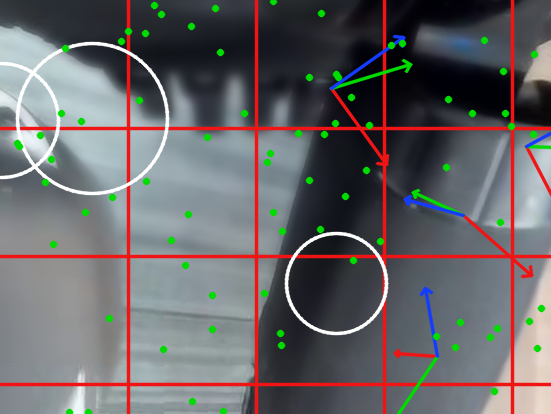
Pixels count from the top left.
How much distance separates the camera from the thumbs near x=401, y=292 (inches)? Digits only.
2
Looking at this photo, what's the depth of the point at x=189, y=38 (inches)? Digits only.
2
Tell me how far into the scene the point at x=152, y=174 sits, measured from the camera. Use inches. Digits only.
23
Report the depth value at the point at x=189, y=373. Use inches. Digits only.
24
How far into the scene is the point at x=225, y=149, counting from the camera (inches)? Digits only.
26
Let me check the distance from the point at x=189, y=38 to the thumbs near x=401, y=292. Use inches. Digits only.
2
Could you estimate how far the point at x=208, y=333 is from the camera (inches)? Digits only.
24
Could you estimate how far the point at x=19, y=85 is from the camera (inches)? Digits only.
21
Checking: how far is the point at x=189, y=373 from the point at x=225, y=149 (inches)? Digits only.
14
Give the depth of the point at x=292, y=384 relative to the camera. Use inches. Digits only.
2
